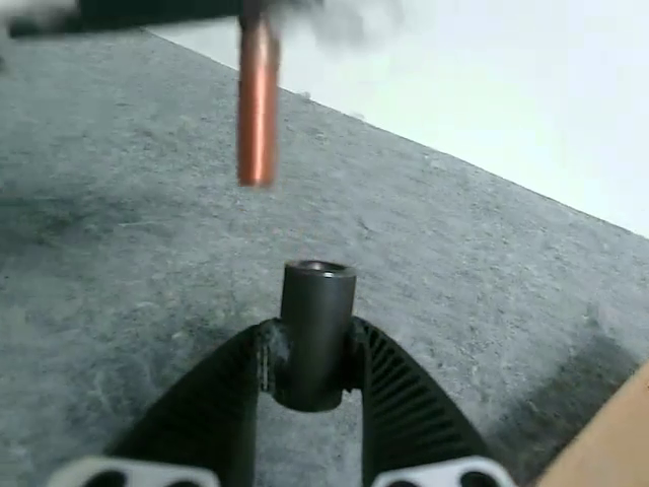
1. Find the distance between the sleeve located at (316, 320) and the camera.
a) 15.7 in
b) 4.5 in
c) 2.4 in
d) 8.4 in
b
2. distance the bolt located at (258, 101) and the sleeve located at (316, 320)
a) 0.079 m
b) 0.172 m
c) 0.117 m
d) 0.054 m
d
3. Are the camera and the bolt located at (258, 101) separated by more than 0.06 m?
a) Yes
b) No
a
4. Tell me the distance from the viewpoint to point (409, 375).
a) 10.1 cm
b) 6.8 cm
a
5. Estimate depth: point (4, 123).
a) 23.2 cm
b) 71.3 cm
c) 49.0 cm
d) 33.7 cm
d
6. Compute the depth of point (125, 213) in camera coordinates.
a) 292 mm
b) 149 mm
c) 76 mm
a
